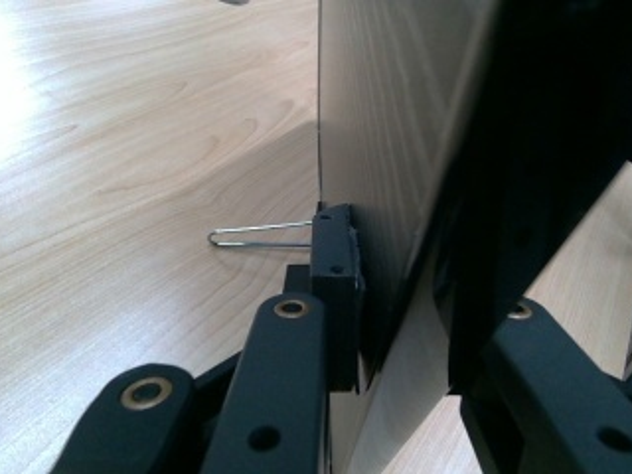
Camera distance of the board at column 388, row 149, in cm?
7.0 centimetres
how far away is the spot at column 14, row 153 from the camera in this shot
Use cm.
27.3 centimetres
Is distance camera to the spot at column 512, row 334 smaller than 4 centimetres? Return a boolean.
False
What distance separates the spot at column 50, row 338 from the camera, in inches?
8.5 inches
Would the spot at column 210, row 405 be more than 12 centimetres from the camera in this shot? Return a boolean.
False
